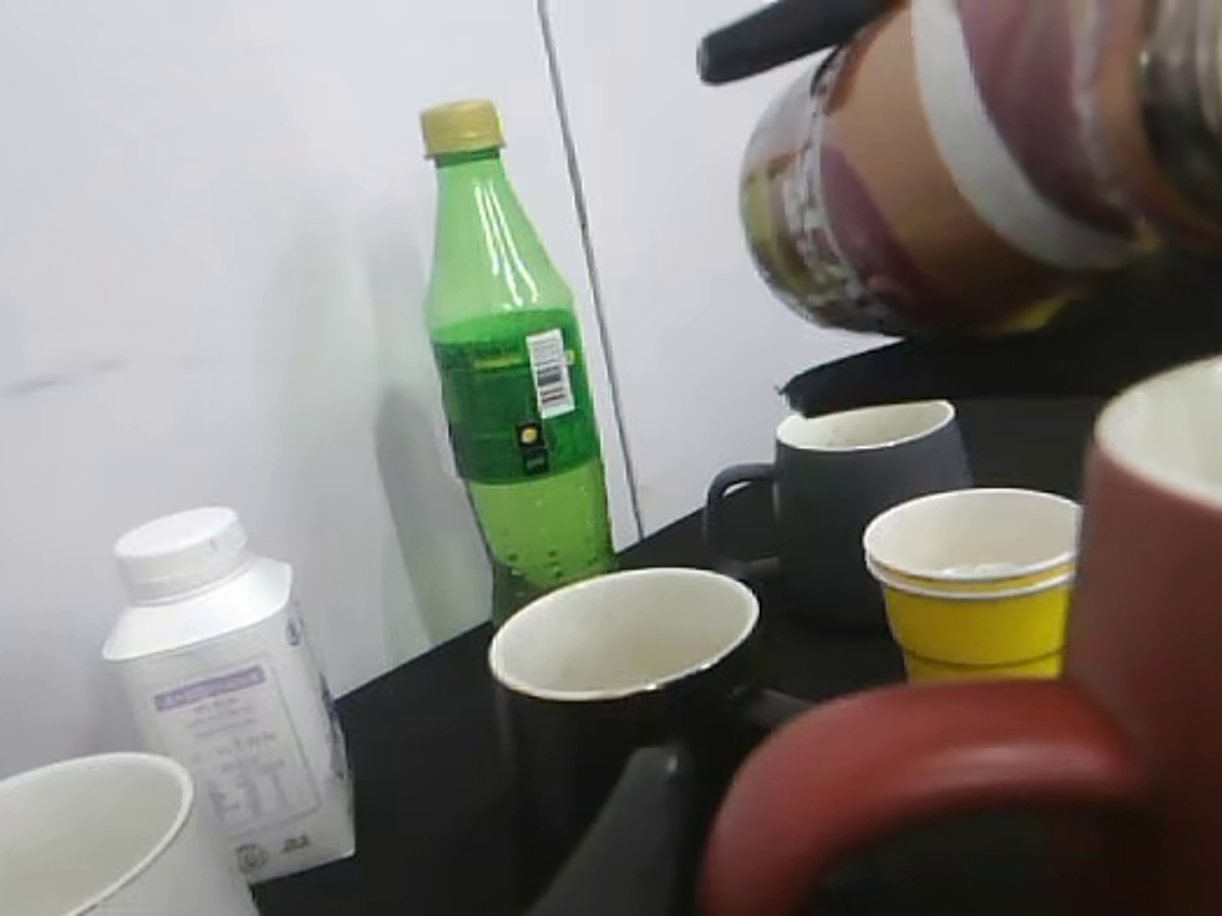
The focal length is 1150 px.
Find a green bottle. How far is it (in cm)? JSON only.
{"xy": [510, 375], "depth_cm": 44.8}
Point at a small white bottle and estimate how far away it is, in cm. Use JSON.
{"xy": [218, 681], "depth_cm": 36.3}
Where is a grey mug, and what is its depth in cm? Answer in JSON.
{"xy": [858, 494], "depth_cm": 46.5}
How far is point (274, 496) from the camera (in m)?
0.49
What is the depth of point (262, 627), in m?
0.37
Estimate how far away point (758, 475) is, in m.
0.52
